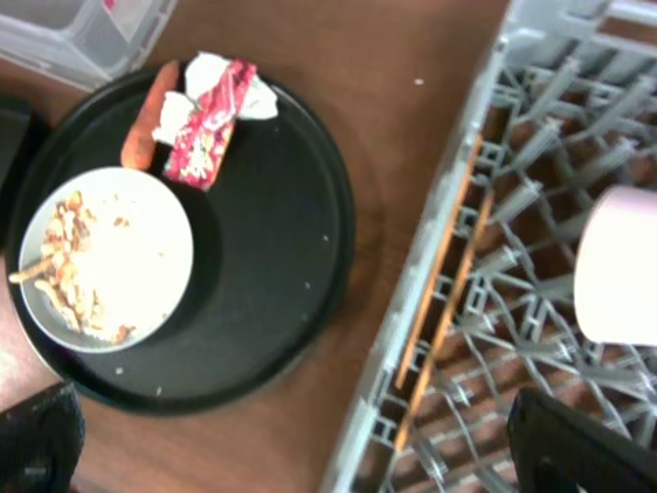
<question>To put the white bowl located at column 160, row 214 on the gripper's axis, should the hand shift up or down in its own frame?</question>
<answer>Down.</answer>
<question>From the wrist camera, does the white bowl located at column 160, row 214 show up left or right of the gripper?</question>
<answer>Left.</answer>
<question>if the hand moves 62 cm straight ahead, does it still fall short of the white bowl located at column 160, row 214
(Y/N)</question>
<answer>N</answer>
